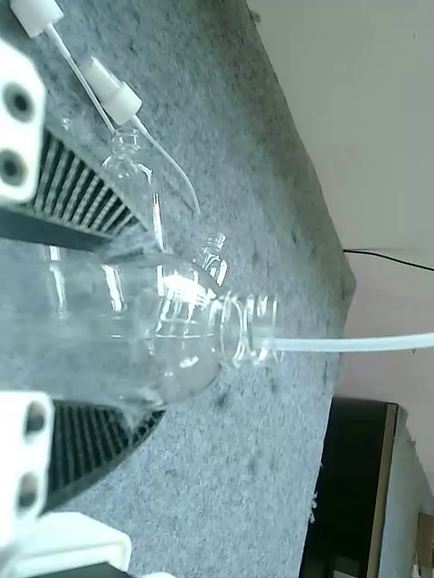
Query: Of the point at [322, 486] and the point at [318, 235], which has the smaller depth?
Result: the point at [318, 235]
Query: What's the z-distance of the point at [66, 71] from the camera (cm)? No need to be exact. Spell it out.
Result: twenty-five centimetres
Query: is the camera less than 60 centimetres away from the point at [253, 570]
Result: yes
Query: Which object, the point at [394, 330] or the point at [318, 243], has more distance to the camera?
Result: the point at [394, 330]
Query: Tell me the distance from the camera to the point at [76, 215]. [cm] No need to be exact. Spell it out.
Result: ten centimetres
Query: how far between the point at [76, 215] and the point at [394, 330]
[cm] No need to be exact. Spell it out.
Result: eighty-five centimetres
